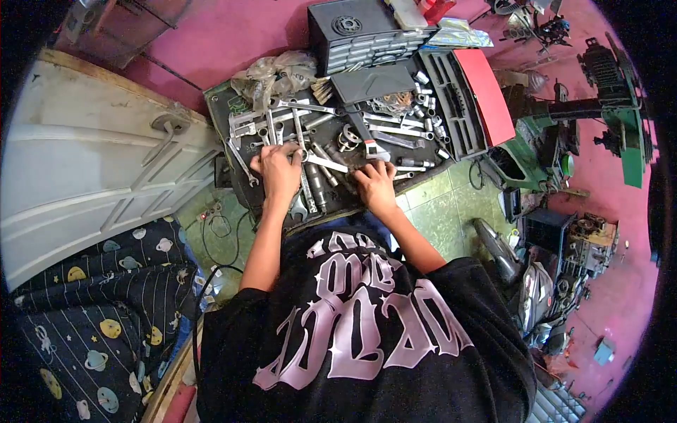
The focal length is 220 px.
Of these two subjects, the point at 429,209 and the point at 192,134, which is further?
the point at 429,209

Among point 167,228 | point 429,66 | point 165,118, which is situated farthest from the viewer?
point 167,228

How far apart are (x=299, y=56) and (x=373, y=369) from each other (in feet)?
2.050

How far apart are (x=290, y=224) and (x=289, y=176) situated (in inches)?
8.27

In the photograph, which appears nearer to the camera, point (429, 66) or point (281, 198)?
point (281, 198)

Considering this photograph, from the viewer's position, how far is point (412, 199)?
1394 millimetres

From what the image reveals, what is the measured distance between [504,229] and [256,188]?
1.993m

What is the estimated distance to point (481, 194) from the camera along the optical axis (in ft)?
4.640

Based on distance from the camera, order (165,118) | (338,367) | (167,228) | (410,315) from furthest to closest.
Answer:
(167,228)
(165,118)
(410,315)
(338,367)

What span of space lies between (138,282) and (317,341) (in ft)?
4.257

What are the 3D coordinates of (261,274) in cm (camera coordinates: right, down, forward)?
(-13.1, 11.5, 37.7)

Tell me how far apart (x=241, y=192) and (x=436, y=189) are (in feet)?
4.207

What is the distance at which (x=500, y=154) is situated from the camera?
1224mm

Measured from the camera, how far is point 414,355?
169mm

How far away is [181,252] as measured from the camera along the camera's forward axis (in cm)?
116.1

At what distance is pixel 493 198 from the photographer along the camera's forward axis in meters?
1.425

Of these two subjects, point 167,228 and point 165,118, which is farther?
point 167,228

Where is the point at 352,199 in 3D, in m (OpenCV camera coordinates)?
(0.053, -0.036, 0.582)

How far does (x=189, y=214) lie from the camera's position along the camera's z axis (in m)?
1.287

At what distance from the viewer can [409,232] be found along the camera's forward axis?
454 mm

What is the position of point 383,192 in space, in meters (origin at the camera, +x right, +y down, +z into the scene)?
(0.113, -0.045, 0.478)

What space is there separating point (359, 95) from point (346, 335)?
0.499 metres

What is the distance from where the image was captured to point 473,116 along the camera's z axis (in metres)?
0.571
